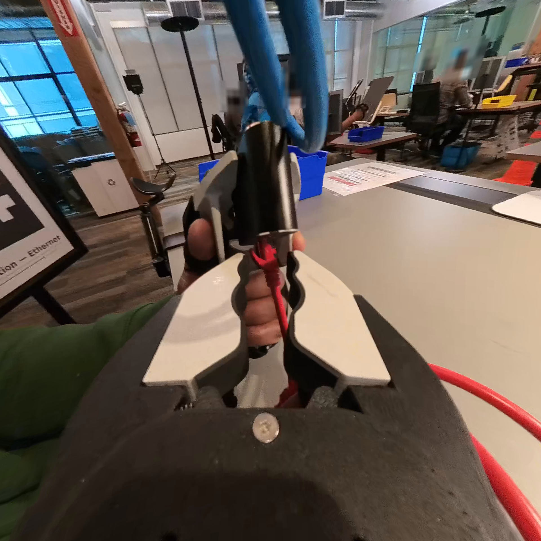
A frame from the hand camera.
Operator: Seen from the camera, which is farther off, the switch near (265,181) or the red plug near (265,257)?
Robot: red plug
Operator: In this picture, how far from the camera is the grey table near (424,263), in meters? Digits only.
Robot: 0.33
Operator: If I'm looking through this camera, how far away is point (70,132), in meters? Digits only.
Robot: 4.31
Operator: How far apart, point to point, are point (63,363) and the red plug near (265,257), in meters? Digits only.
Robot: 0.25
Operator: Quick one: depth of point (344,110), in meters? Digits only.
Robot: 3.04
